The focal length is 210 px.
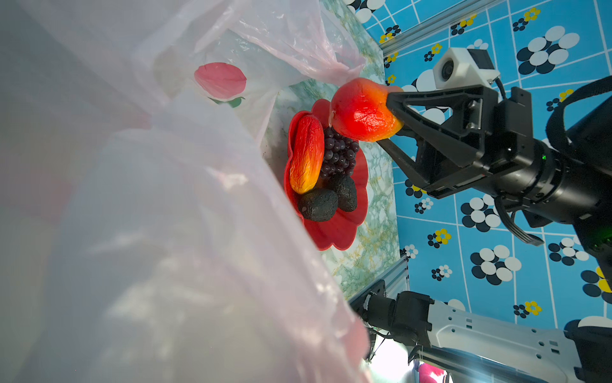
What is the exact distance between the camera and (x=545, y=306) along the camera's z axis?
57.0cm

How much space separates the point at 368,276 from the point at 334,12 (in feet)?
2.122

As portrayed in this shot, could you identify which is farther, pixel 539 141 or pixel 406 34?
pixel 406 34

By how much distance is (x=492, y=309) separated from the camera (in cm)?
64.3

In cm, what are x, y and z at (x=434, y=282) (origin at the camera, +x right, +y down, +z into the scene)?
(41.0, 33.1, 74.4)

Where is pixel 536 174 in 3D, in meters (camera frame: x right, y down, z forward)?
(0.180, -0.004, 0.175)

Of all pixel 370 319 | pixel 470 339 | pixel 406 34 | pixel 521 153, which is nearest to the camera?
pixel 521 153

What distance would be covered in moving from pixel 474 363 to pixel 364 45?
0.958 metres

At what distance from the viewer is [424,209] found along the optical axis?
0.768m

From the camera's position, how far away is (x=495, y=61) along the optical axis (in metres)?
0.646

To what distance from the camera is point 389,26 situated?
29.50 inches

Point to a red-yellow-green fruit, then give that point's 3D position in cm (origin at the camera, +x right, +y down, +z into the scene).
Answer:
[361, 112], at (3.9, -5.5, 18.5)

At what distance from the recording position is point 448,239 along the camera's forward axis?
72.1 cm

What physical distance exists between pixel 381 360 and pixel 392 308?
18.7 centimetres

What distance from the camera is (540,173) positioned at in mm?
173

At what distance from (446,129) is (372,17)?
70.6cm

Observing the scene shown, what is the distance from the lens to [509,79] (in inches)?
24.66

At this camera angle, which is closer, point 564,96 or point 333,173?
point 333,173
